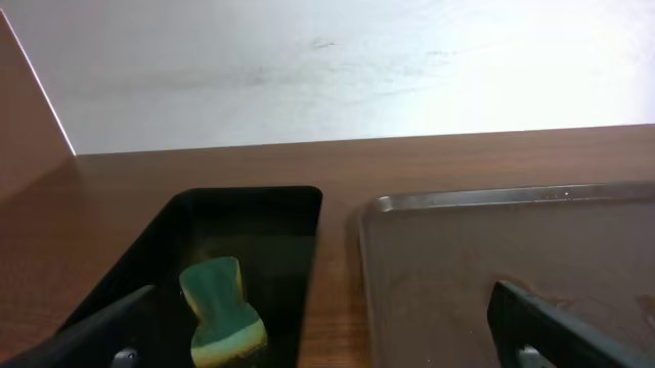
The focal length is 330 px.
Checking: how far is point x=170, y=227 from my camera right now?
37.8 cm
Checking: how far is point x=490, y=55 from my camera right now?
54.7 cm
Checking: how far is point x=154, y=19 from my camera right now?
54.6 cm
